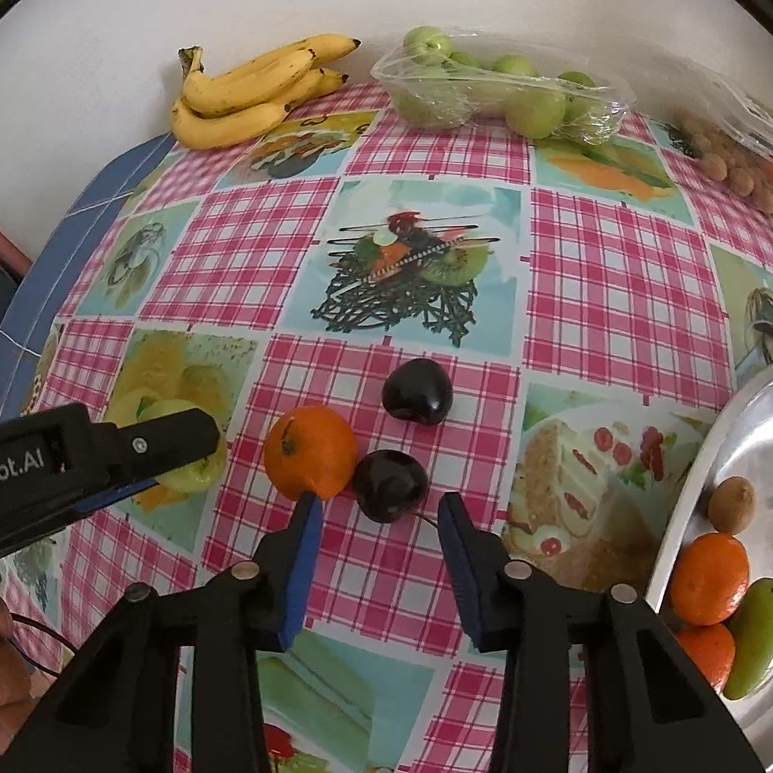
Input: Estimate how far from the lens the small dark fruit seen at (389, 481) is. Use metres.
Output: about 0.125 metres
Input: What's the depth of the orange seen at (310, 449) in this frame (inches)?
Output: about 4.8 inches
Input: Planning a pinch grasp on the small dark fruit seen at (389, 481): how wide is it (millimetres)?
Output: about 26 millimetres
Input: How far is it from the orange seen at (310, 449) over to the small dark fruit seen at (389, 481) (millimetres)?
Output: about 29 millimetres
